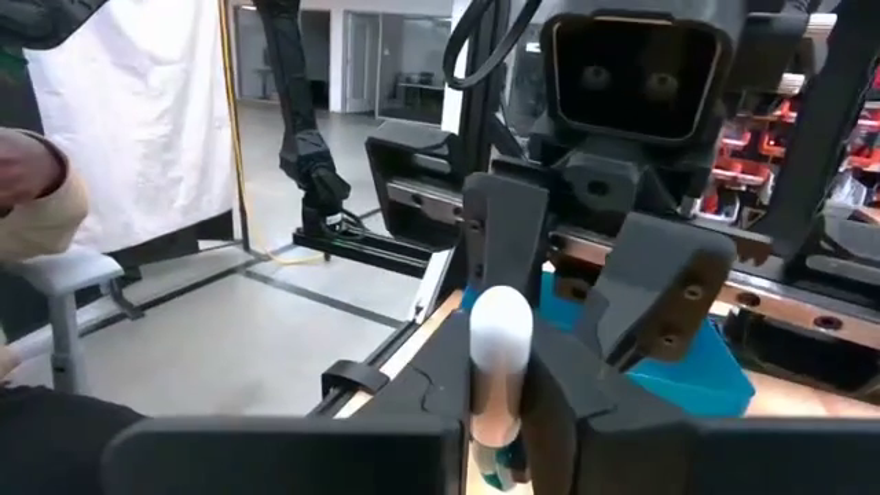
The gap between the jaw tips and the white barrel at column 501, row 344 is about 2.9 cm.
